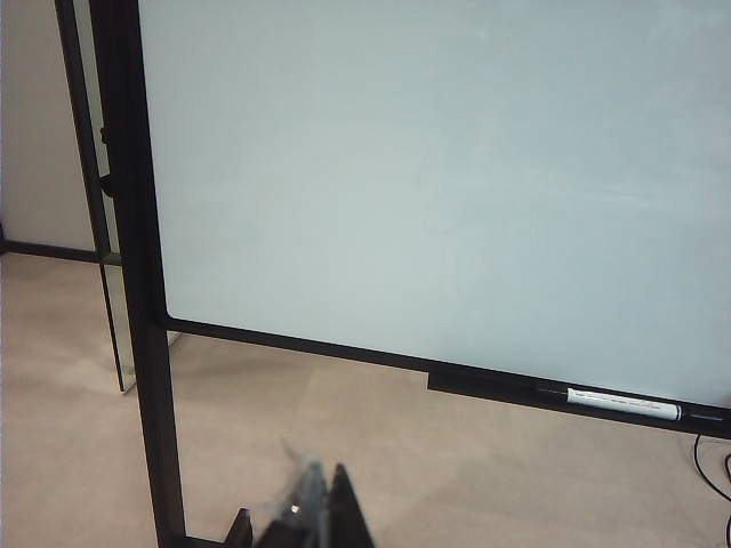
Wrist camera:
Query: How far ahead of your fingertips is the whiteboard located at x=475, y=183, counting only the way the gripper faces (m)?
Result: 0.384 metres.
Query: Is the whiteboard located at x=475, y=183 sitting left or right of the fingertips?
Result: Right.
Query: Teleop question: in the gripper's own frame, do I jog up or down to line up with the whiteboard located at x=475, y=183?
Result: Down.
